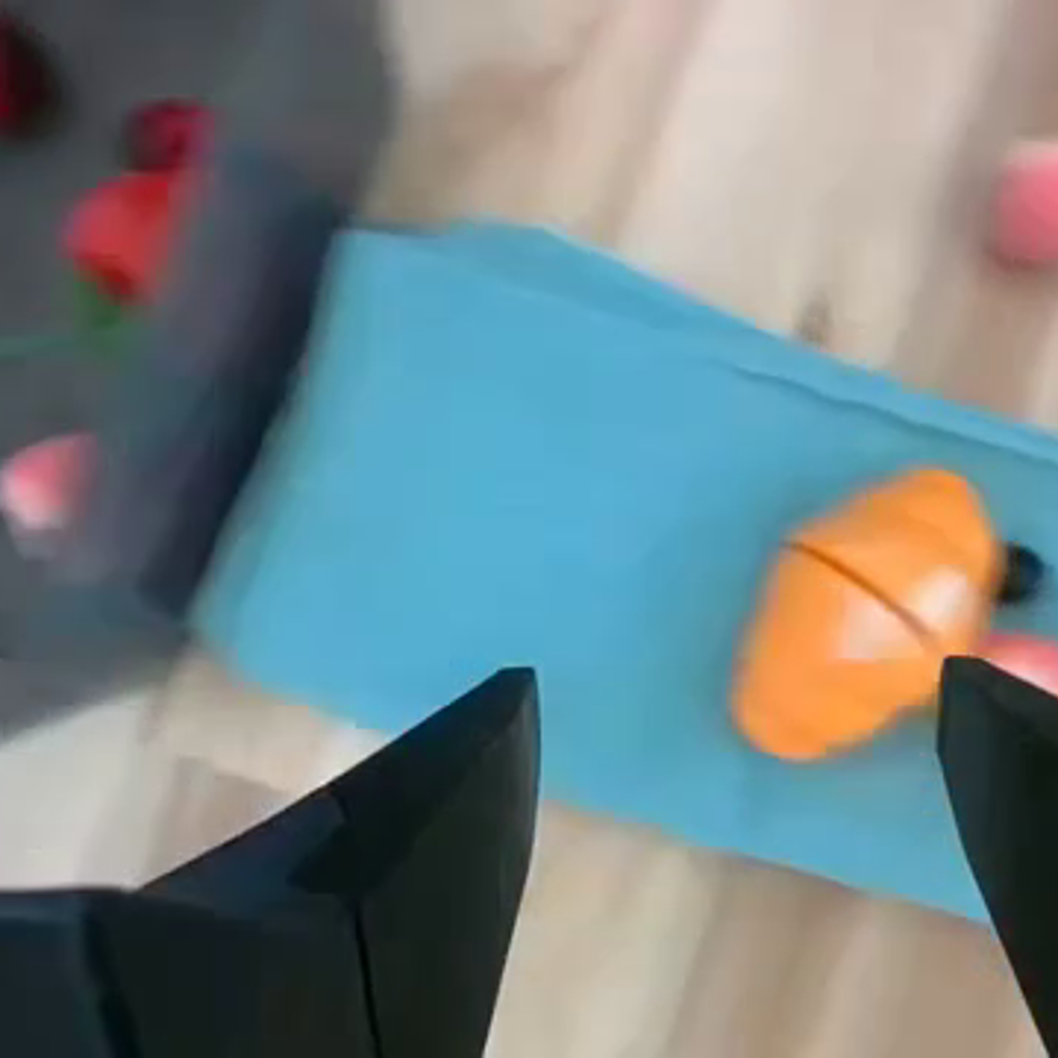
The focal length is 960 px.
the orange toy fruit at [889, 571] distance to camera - 19.0 centimeters
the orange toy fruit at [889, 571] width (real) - 4.4 centimeters
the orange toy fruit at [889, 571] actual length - 6.5 centimeters
